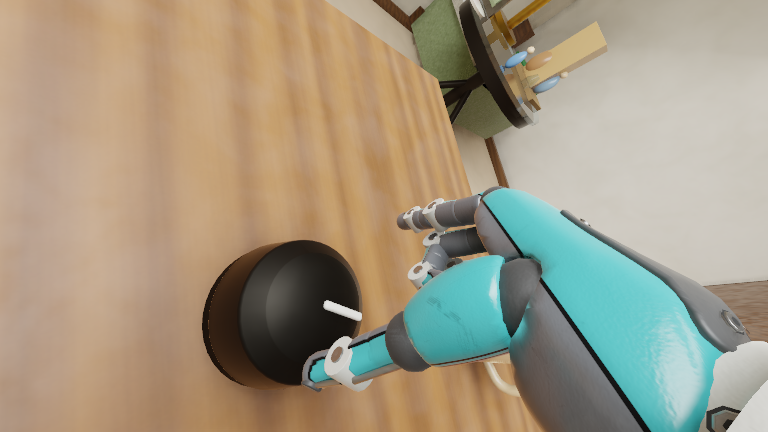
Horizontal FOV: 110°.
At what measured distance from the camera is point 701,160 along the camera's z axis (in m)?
2.235

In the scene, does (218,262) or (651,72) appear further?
(651,72)

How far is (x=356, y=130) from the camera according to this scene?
30.6cm

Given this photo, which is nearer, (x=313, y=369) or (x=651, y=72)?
(x=313, y=369)

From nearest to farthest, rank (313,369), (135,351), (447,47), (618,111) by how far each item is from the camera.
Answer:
(313,369) → (135,351) → (447,47) → (618,111)

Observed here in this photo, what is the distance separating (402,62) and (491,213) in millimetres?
447

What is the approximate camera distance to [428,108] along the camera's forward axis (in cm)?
46.3

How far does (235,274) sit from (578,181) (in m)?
3.383

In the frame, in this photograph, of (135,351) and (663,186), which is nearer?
(135,351)

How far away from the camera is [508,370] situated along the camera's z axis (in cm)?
39.1

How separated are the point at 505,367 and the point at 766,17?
11.660 ft

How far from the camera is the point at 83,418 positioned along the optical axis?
116 mm

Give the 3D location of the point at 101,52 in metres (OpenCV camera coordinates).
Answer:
(-0.165, -0.095, 0.159)

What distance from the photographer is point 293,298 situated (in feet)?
0.459

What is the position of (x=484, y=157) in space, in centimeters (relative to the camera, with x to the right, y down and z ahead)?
(117.1, -68.2, 317.1)

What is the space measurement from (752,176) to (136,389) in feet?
11.546

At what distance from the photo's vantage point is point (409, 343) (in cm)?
6.4

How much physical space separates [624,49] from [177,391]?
12.324 ft

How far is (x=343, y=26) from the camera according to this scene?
1.150 feet

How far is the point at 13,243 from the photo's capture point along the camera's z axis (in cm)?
11.6

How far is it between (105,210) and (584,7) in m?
3.998

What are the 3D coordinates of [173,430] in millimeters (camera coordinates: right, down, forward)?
(-104, 106, 134)

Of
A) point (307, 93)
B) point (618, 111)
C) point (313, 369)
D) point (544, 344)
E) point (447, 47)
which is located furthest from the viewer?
point (618, 111)
